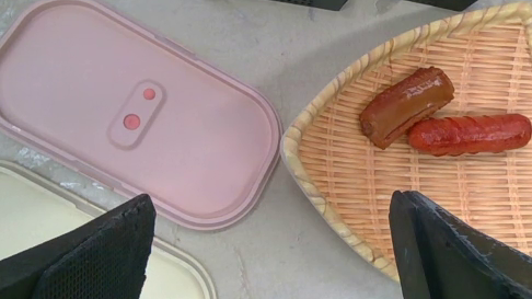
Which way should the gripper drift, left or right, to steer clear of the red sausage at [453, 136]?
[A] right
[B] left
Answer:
[B]
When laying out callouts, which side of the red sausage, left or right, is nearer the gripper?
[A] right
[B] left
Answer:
[B]
